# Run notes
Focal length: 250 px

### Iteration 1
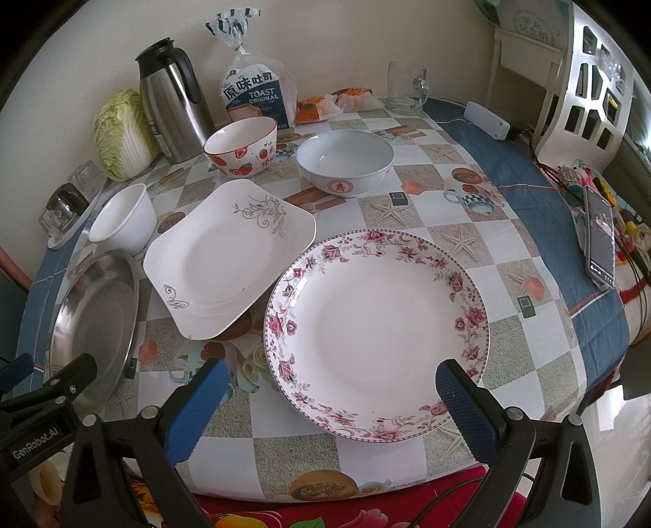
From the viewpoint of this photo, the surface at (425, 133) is 14.7 inches away.
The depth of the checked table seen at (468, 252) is 9.5 inches.

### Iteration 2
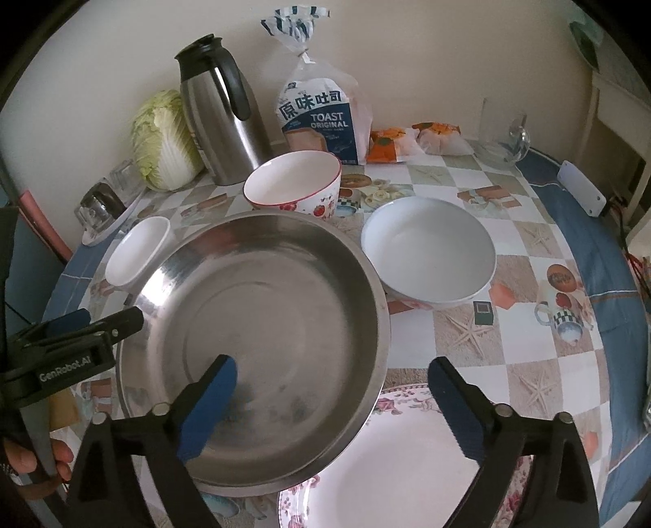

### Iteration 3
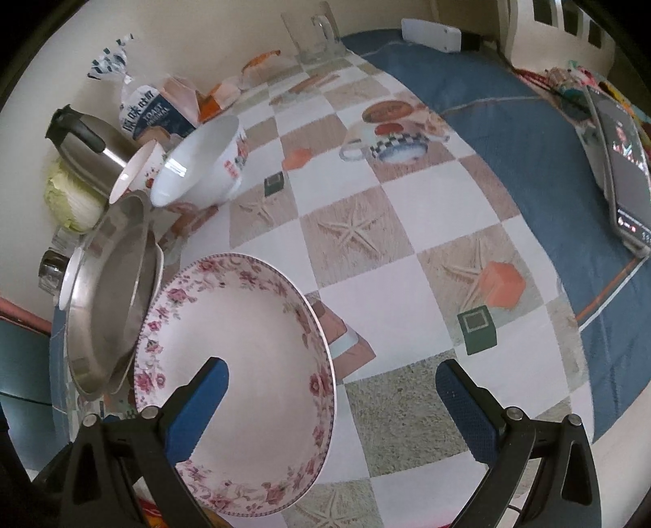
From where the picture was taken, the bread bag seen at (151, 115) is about 10.2 inches away.

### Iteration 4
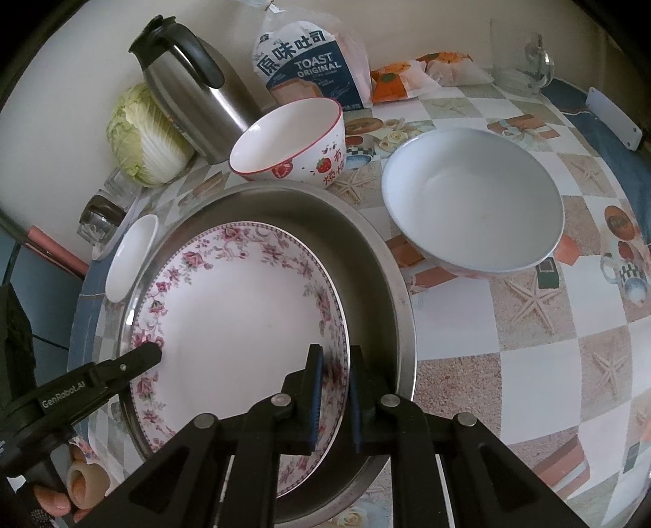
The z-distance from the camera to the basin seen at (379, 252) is 4.7 inches.
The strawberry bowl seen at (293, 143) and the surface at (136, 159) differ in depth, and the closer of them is the strawberry bowl seen at (293, 143).
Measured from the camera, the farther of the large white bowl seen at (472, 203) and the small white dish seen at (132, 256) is the small white dish.
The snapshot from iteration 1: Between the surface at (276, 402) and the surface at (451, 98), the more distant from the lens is the surface at (451, 98).

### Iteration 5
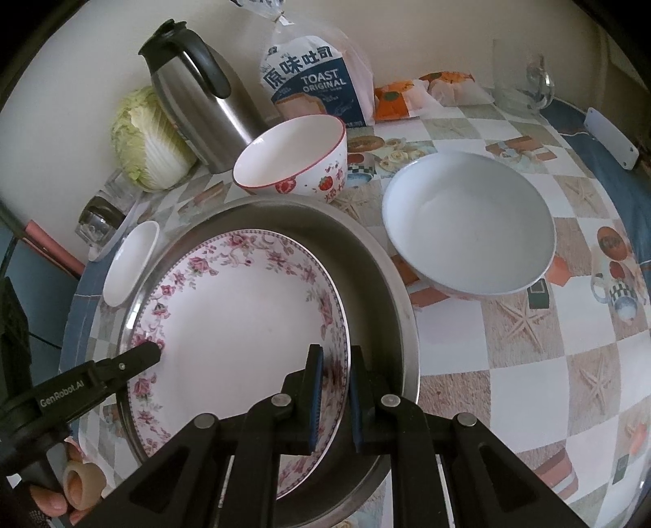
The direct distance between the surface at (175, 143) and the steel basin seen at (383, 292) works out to 17.2 inches.
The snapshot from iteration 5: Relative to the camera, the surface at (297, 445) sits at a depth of 2.5 inches.
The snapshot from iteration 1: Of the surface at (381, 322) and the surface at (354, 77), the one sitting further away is the surface at (354, 77).
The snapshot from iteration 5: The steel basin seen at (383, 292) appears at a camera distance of 4.7 inches.
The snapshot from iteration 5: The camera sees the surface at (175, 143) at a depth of 12.6 inches.
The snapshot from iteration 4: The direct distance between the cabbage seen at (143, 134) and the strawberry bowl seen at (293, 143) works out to 11.1 inches.
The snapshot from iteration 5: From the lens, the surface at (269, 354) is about 5.9 inches away.
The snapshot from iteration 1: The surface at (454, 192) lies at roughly 11.4 inches from the camera.
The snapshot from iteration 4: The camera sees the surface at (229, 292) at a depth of 6.7 inches.
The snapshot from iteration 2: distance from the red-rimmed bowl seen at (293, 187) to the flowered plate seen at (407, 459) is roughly 12.7 inches
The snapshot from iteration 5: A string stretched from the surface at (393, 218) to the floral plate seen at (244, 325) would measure 4.7 inches.
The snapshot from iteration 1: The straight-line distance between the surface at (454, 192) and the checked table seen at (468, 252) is 4.1 inches.
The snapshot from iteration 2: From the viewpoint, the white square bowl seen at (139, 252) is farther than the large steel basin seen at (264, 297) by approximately 3.0 inches.
